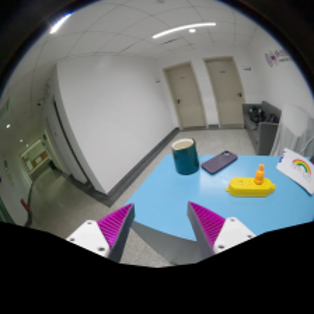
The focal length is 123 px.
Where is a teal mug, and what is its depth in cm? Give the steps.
Location: (184, 154)
Endpoints: (175, 158), (197, 155)
Size in pixels = √((197 − 175)² + (158 − 155)²) = 22 px
True size ≈ 8.5 cm
Distance from the camera = focal length × true size ÷ size in pixels = 123 × 8.5 ÷ 22 = 47.5 cm
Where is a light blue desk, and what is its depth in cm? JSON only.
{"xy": [210, 196], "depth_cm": 34.0}
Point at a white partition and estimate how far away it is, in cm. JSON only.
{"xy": [99, 119], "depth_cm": 171.2}
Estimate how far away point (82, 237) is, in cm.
6.5
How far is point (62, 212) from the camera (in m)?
1.718
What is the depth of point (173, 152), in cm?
45.8
